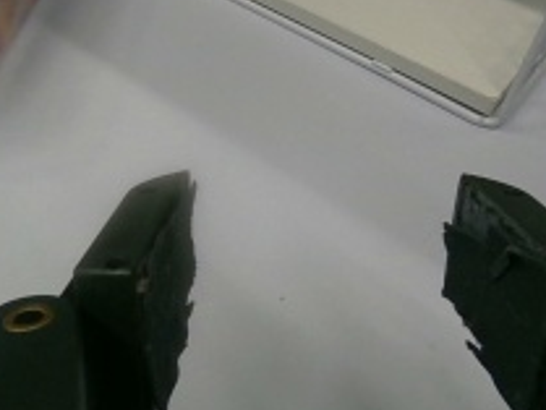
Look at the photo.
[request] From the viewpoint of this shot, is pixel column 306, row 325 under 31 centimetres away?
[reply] Yes.
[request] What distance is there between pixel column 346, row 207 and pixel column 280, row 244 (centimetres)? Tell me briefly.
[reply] Approximately 3.1 centimetres.
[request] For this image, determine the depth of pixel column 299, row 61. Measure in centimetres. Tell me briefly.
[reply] Depth: 27.7 centimetres.
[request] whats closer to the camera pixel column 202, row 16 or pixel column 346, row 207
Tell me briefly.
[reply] Pixel column 346, row 207 sits closer.
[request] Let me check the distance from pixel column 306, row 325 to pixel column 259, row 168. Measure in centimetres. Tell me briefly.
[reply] roughly 7.1 centimetres
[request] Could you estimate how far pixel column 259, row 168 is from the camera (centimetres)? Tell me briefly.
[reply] The camera is 23.4 centimetres from pixel column 259, row 168.
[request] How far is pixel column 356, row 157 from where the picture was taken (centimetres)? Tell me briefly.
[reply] Pixel column 356, row 157 sits about 24.0 centimetres away.
